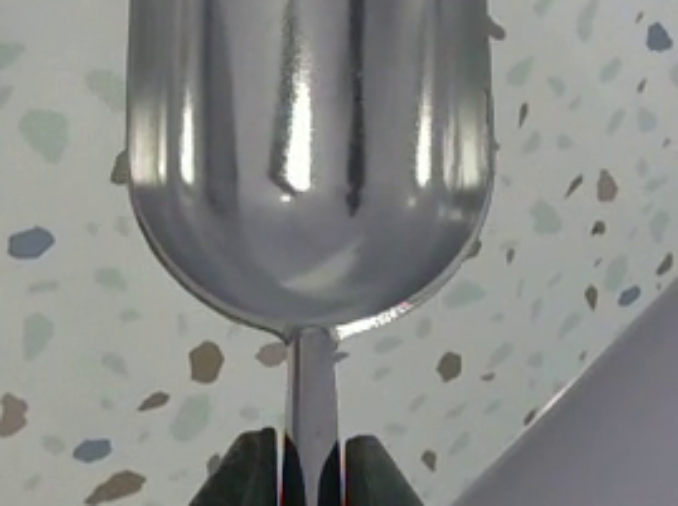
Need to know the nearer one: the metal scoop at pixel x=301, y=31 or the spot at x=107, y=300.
The metal scoop at pixel x=301, y=31.
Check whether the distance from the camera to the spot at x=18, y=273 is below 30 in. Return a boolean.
True
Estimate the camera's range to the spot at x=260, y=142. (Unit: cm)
14.0 cm.
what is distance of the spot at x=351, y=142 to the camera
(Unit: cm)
14.1 cm.
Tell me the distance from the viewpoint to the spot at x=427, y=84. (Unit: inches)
5.7 in.
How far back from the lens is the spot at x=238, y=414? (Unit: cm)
42.8 cm.
